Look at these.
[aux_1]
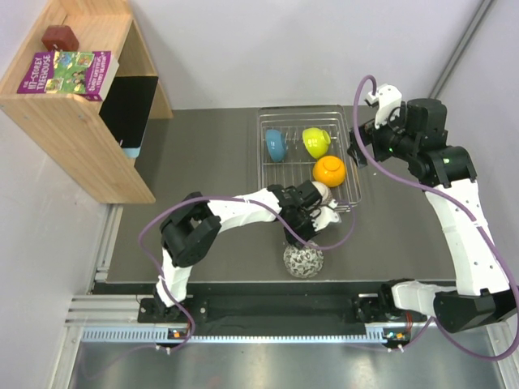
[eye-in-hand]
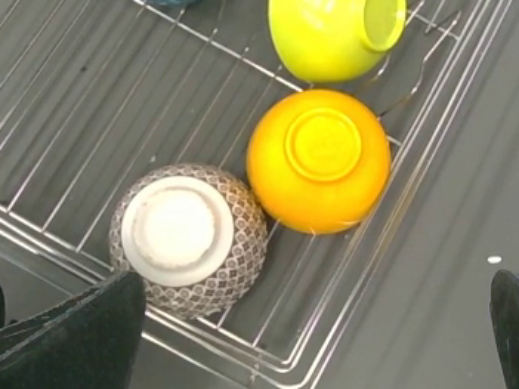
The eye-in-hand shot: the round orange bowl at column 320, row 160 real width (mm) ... 104
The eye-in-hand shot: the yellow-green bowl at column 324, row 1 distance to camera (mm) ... 392
